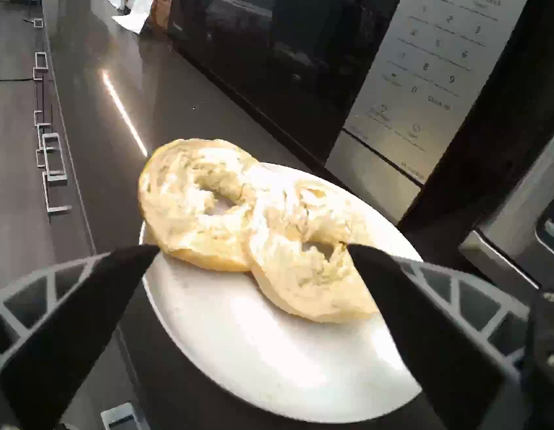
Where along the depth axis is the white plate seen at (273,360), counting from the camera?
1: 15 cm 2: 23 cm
1
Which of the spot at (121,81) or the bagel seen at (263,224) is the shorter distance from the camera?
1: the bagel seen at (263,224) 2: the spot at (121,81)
1
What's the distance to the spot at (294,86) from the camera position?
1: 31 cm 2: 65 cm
1
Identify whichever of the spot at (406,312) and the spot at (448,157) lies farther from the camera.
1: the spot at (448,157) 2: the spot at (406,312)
1
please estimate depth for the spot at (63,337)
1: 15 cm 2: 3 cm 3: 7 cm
3
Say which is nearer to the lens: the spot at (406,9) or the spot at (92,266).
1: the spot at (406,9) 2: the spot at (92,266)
2
